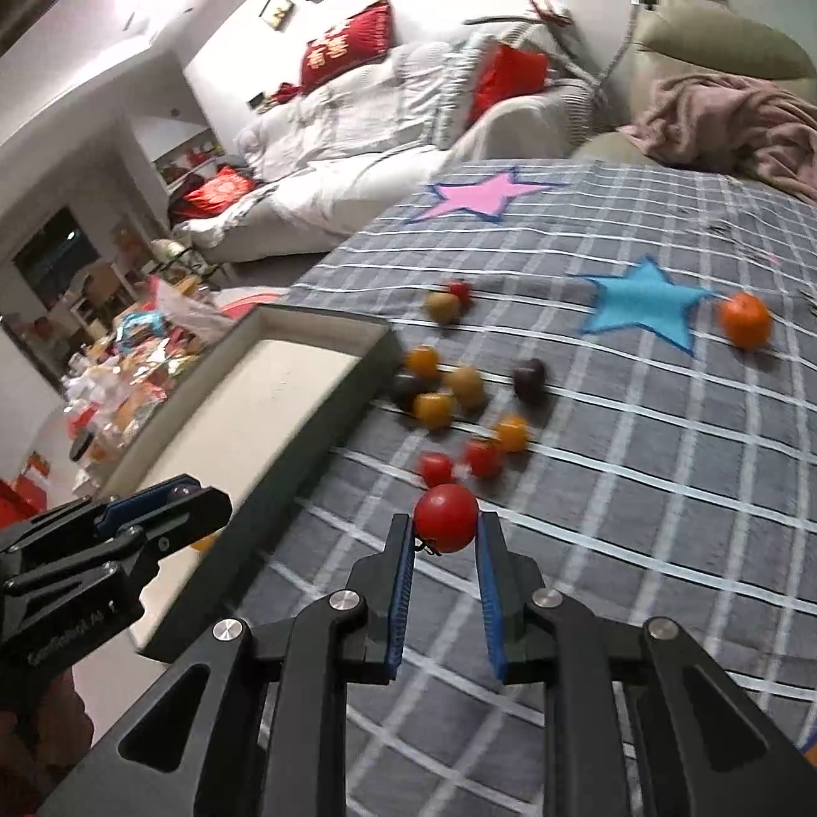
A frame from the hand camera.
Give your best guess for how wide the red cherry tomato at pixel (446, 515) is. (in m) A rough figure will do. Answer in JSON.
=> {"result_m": 0.02}
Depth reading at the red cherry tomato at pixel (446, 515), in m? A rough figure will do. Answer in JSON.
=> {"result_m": 0.12}
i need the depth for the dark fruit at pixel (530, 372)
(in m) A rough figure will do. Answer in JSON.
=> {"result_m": 0.22}
